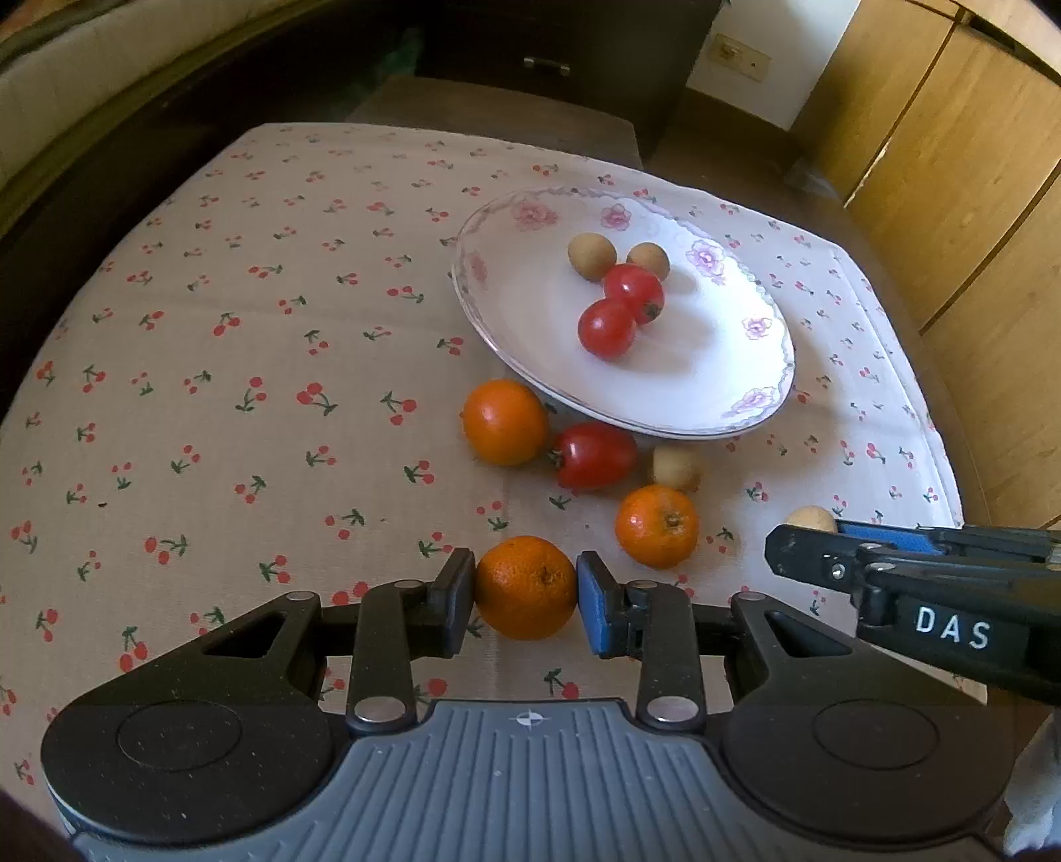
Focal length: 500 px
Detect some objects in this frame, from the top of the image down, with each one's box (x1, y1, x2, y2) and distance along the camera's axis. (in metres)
1. wooden cabinet: [417, 0, 721, 155]; 0.731 m
2. white wall outlet: [708, 34, 771, 82]; 0.930 m
3. white floral plate: [453, 187, 794, 439]; 0.256 m
4. brown longan fruit: [568, 232, 617, 282]; 0.255 m
5. brown longan fruit: [626, 241, 670, 281]; 0.264 m
6. red cherry tomato: [602, 263, 664, 326]; 0.237 m
7. red cherry tomato: [578, 298, 637, 360]; 0.221 m
8. red cherry tomato: [551, 421, 637, 491]; 0.189 m

